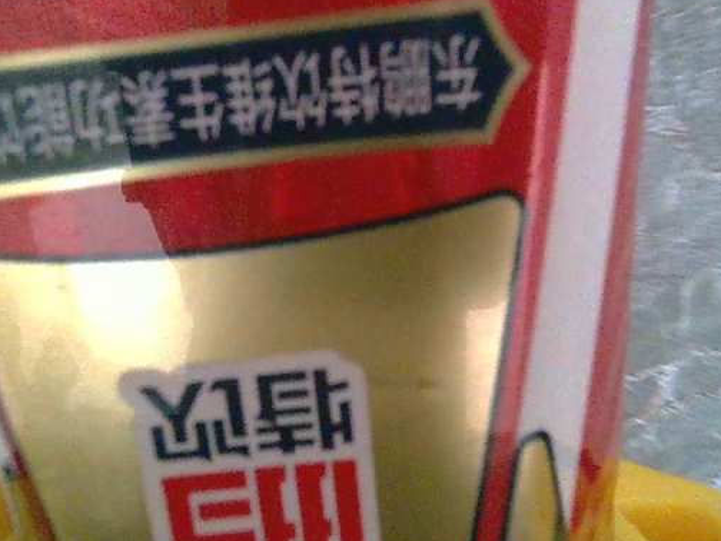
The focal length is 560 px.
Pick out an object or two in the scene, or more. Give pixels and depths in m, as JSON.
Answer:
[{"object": "red-and-gold-labelled bottle", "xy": [283, 202], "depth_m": 0.049}]

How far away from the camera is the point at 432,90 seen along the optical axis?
0.162 feet

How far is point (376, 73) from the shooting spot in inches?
1.91

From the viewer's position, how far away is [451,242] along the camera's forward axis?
5.1 centimetres

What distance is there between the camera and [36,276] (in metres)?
0.048

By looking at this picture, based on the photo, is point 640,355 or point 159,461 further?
point 640,355

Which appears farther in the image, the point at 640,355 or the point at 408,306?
the point at 640,355

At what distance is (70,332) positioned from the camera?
0.160 ft

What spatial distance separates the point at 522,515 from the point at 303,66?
0.047 meters

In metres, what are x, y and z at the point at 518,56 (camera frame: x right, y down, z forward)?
(0.014, -0.019, 0.050)

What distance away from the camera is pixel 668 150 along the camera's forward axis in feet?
0.373

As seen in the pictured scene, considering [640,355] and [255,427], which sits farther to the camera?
[640,355]

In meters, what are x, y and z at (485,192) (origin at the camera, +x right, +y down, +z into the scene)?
(0.011, -0.007, 0.051)

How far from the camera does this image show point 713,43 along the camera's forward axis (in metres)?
0.110

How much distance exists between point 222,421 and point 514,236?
1.25 inches

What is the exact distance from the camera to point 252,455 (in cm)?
5.1

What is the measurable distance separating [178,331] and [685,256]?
11.0 cm

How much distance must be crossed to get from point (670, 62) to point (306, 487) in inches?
4.21
